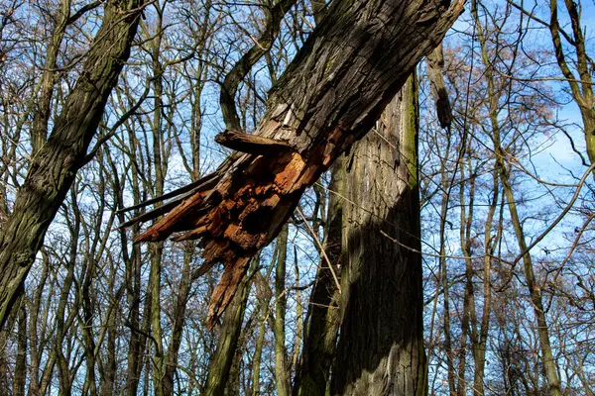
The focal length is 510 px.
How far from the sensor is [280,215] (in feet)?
7.87

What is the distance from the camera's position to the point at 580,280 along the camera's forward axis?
4672 millimetres

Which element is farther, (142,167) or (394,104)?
(142,167)

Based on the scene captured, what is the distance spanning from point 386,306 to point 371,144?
1.19 meters

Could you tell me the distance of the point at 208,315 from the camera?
7.35 ft

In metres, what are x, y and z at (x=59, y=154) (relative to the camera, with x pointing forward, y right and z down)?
(3.45, -1.62, -0.29)

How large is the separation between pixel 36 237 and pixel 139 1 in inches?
86.1

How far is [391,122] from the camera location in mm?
3742

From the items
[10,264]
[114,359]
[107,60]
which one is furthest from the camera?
[114,359]

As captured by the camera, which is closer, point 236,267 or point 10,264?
point 236,267

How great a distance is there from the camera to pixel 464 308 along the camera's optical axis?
13.1 metres

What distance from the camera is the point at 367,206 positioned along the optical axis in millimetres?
3535

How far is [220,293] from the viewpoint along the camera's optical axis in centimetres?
227

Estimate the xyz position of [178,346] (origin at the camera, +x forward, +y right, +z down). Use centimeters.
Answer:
(1055, -249, 311)

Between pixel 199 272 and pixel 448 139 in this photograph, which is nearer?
pixel 199 272

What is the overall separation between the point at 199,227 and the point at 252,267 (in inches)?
334

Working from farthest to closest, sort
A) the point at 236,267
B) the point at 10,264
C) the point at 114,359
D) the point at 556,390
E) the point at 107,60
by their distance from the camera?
the point at 114,359, the point at 556,390, the point at 107,60, the point at 10,264, the point at 236,267

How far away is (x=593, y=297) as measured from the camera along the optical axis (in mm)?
4730

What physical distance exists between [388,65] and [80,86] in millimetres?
2345

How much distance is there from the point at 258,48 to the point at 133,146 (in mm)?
8194

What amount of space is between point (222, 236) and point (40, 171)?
5.78 feet

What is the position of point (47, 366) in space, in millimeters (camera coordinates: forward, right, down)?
(13359, -6608, 4462)

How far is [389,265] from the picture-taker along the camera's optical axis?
10.8ft
